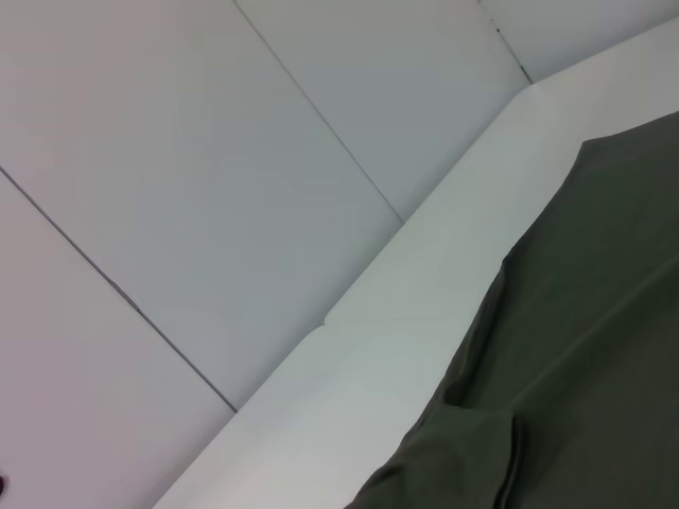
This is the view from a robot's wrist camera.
(1) Tell me how far into the scene the spot at pixel column 293, row 269 sits, measured from the camera. (Unit: cm)
Solution: 91.3 centimetres
(2) Give the depth of the spot at pixel column 44, row 258 relative to the camera. (Unit: cm)
Solution: 74.7 centimetres
(3) What's the depth to the spot at pixel column 400, row 27, in cm?
Solution: 103.2 centimetres
(4) From where the camera stands, is the spot at pixel column 484, row 375 or the spot at pixel column 299, row 123 closer?
Solution: the spot at pixel column 484, row 375
(5) Estimate the camera's range to the spot at pixel column 654, row 281. (Unit: cm)
Solution: 46.1 centimetres
(6) What's the z-distance of the spot at pixel column 638, row 251 from the camera, in cm?
Solution: 50.9 centimetres
